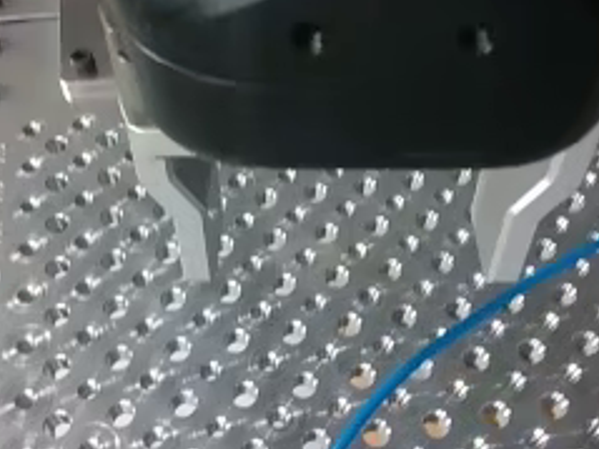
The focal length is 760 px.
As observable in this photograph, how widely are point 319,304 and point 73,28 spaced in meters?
0.174

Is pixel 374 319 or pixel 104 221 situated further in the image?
pixel 104 221

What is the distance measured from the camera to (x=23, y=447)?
0.239 metres

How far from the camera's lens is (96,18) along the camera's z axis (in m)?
0.348

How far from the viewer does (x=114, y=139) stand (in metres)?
0.316

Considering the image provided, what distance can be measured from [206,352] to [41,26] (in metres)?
0.186

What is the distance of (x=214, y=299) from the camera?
10.74 inches

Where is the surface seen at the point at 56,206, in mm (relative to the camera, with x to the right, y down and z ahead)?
(-94, -7, 294)

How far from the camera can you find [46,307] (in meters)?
0.269

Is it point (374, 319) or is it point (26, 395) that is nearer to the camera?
point (26, 395)

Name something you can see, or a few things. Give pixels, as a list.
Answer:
- blue cable [532,284]

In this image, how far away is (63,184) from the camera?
0.995ft

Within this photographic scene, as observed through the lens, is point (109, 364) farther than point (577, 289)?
No

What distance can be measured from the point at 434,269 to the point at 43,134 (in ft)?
0.552

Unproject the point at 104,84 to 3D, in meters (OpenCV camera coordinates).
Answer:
(-0.085, -0.061, 0.330)

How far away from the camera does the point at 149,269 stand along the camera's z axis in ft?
0.915

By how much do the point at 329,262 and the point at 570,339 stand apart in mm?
89

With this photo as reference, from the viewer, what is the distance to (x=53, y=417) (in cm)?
24.5
